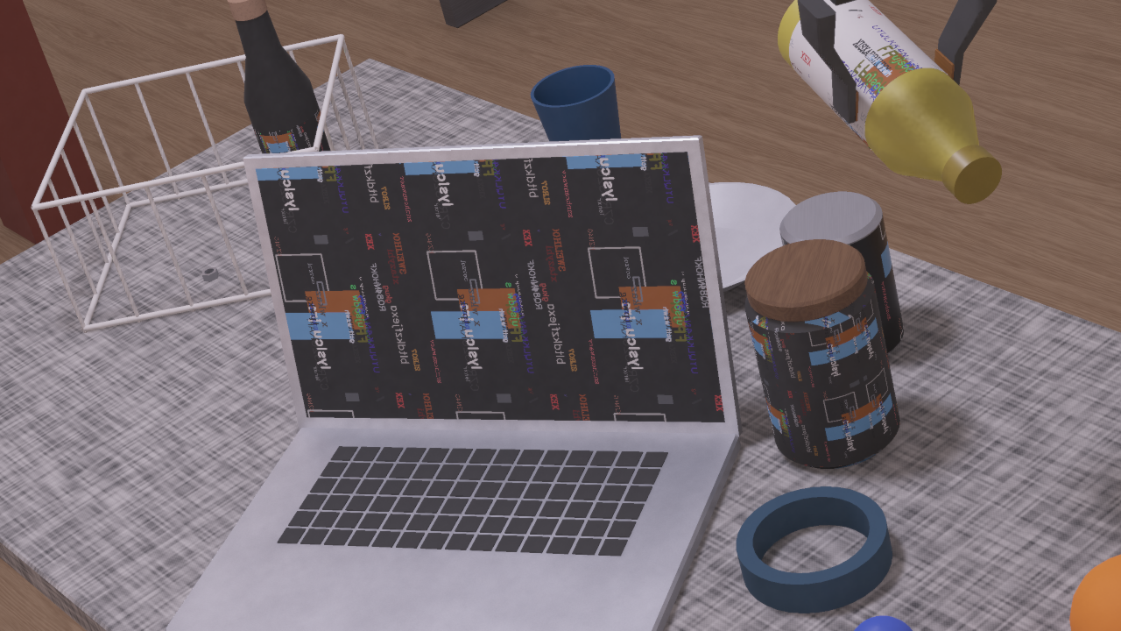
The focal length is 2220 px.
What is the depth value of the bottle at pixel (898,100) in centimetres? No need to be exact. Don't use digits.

One hundred twenty-three centimetres.

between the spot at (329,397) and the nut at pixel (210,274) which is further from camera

The nut at pixel (210,274).

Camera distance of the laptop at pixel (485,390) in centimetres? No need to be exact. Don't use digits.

One hundred sixty-two centimetres.

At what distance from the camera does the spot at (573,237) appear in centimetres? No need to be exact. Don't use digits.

One hundred fifty-five centimetres.

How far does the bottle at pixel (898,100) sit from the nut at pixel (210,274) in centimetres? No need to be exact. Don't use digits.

Eighty-seven centimetres.

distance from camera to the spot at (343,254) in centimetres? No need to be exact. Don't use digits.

One hundred sixty-two centimetres.

